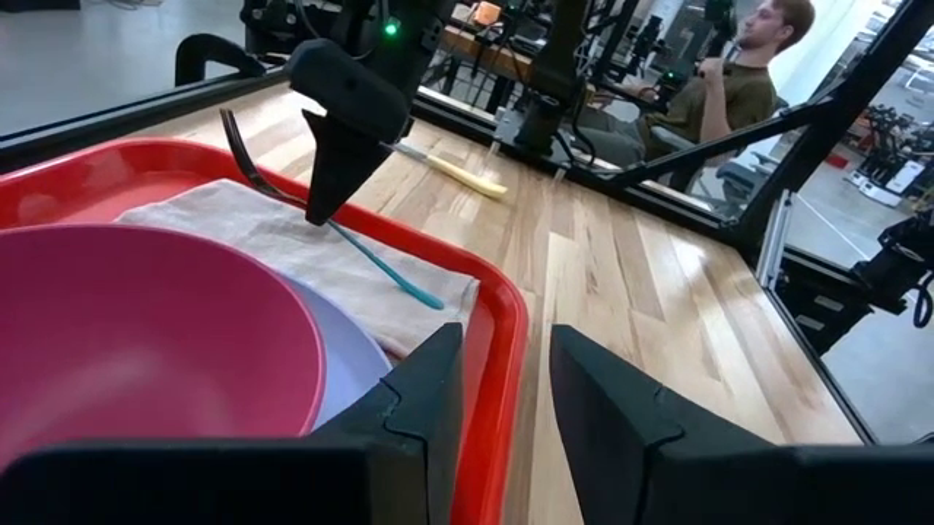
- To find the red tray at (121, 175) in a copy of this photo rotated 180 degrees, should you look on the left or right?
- Right
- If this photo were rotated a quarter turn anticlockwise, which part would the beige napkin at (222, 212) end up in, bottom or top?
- Bottom
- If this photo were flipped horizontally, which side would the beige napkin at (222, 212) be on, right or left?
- Right
